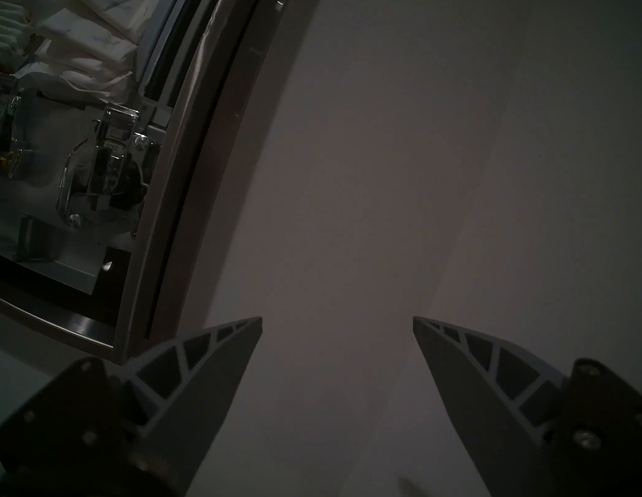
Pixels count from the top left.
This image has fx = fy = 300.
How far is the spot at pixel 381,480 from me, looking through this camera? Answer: Roughly 307 mm.
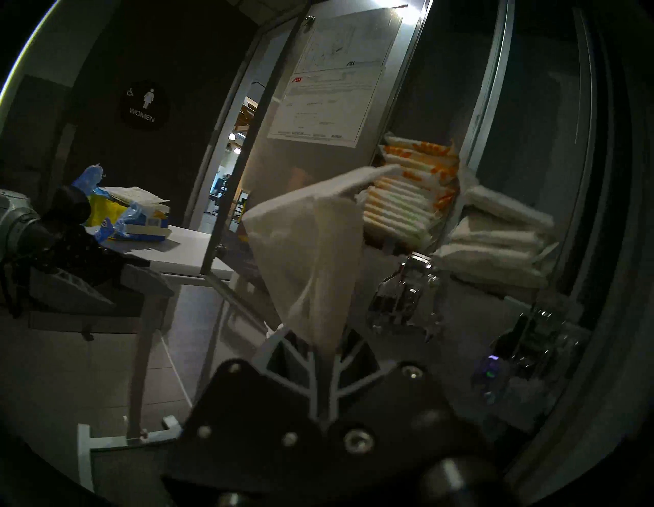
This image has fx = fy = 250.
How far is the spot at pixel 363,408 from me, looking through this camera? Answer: Roughly 62 mm.
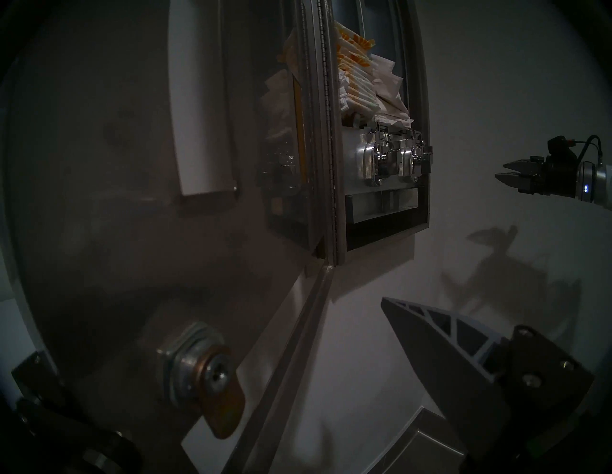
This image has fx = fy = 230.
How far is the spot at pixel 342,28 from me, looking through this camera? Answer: Roughly 267 mm.
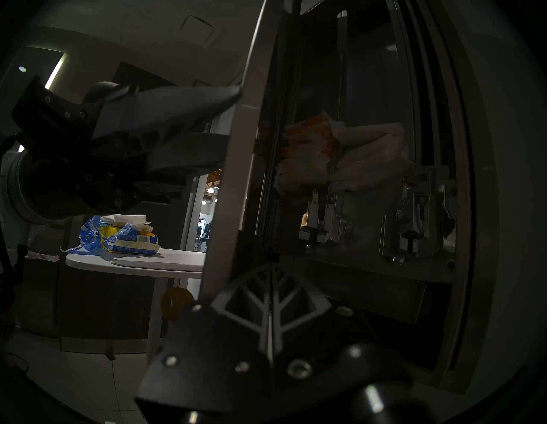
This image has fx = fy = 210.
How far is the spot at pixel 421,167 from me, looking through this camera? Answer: Roughly 213 mm.
